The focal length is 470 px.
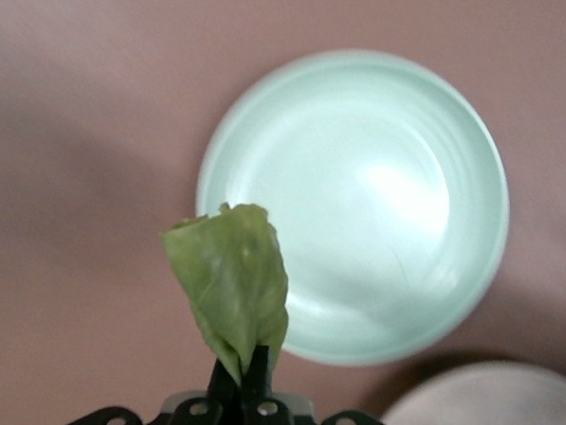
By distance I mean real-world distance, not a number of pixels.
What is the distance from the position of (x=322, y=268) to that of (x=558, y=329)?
0.18 metres

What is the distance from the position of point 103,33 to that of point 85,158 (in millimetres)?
83

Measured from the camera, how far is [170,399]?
0.13 meters

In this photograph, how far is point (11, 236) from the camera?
0.32m

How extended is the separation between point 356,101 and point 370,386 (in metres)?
0.20

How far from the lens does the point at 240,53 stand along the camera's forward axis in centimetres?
31.3

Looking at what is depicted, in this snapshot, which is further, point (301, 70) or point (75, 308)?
point (75, 308)

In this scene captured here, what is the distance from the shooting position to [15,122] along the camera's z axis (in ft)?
1.03

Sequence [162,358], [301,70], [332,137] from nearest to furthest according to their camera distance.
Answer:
1. [301,70]
2. [332,137]
3. [162,358]

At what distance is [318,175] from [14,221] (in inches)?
8.34

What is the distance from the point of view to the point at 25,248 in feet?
1.06

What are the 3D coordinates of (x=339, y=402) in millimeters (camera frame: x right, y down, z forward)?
(41, 138, 346)

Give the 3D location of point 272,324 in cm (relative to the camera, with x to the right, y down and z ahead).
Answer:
(-0.3, 3.6, 15.1)

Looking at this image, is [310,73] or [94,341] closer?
[310,73]

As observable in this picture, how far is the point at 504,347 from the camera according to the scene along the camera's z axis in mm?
345

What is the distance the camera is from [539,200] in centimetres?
33.2

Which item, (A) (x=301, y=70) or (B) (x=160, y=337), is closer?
(A) (x=301, y=70)

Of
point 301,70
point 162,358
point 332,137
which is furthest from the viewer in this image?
point 162,358

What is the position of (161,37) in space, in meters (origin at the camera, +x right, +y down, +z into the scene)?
(-0.080, -0.116, 0.310)

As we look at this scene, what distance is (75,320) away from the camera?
33.1cm

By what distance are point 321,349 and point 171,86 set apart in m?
0.20

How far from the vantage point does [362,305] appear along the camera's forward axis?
1.081 ft

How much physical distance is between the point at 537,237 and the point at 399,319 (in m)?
0.12
